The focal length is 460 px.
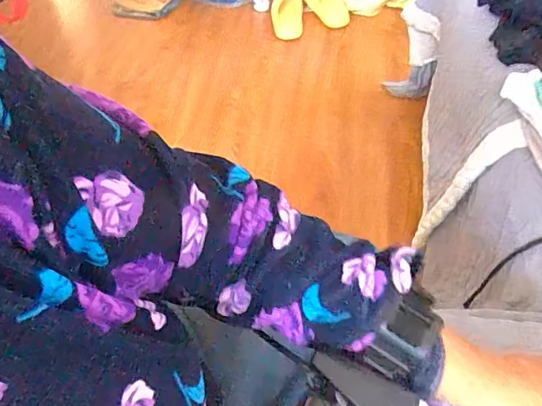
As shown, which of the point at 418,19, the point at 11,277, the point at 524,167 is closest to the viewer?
the point at 11,277

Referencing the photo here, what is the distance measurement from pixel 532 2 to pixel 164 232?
0.668 m

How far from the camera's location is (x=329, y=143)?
4.251ft

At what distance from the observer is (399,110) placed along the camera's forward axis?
123.8cm

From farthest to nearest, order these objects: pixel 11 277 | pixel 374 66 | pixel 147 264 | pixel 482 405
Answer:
pixel 374 66, pixel 482 405, pixel 147 264, pixel 11 277

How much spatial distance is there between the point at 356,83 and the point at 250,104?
1.095ft

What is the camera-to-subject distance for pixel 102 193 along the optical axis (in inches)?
8.40

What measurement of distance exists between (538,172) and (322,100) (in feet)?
3.022

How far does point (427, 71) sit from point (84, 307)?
1.256m

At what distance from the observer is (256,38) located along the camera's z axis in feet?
5.531

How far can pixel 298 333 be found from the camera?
0.319m

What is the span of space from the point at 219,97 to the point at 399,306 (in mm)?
1347

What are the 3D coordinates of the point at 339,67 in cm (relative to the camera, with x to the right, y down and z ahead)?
(21.5, -43.5, 152.4)

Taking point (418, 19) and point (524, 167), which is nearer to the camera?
point (524, 167)

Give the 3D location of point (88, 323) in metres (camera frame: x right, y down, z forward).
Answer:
(-0.084, 0.055, 0.205)

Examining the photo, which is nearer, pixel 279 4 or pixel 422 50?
pixel 422 50

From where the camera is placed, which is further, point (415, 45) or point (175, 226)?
point (415, 45)

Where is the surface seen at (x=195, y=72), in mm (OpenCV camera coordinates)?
(-270, -463, 1638)

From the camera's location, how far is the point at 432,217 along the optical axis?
79.4 cm

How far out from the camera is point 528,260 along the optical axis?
1.723ft

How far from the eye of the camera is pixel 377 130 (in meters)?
1.235

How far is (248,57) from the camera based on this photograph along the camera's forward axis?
159.0cm

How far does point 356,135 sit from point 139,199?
1090 millimetres
